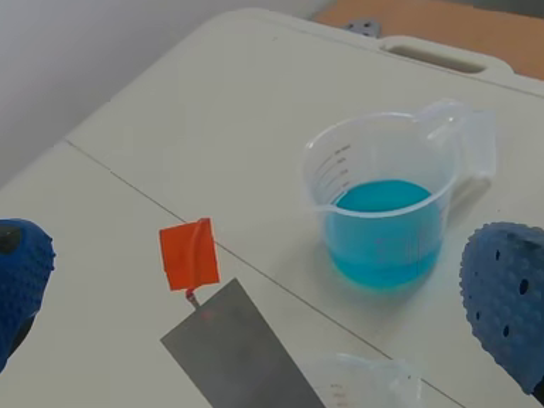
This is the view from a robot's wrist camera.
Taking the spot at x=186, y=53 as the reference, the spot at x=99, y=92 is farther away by 118 mm.
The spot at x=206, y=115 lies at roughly 551 mm from the camera.
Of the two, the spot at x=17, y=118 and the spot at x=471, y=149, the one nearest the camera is the spot at x=471, y=149.
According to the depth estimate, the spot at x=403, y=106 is 496 mm from the camera.
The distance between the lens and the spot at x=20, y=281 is 99 mm.
